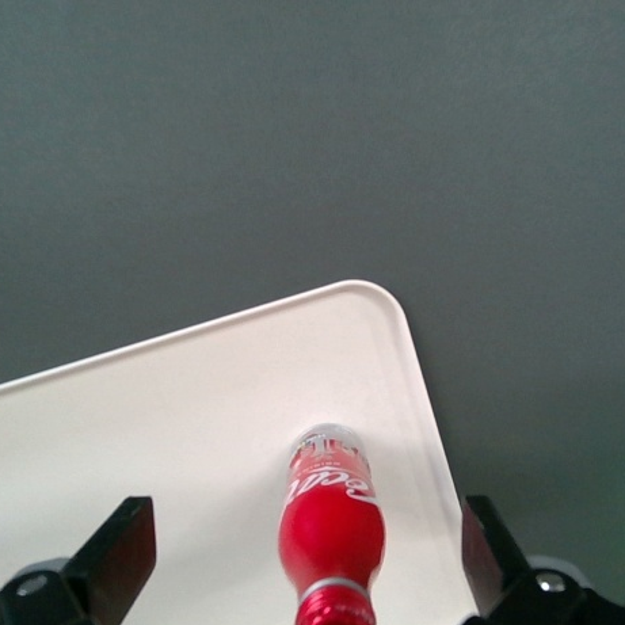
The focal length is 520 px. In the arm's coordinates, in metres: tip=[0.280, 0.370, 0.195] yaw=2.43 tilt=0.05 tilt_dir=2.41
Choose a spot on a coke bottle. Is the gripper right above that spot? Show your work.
Coke bottle: at (332, 513)
Spot straight below the gripper: (306, 370)
Gap right in the image: about 0.010 m
Gap up in the image: about -0.027 m
Image right, in the arm's axes = (cos(yaw), sin(yaw)) = (cos(2.43), sin(2.43)) = (-0.757, 0.653)
Image up, in the arm's axes = (-sin(yaw), cos(yaw)) = (-0.653, -0.757)
Move = gap right * image right + gap up * image up = 0.010 * (-0.757, 0.653) + (-0.027) * (-0.653, -0.757) = (0.010, 0.027) m
Goal = tip + move = (0.280, 0.370) + (0.010, 0.027) = (0.290, 0.397) m
Distance to move = sqrt(0.010^2 + 0.027^2) = 0.029 m
Lined up (within 0.02 m)? 0.029 >= 0.02, so no
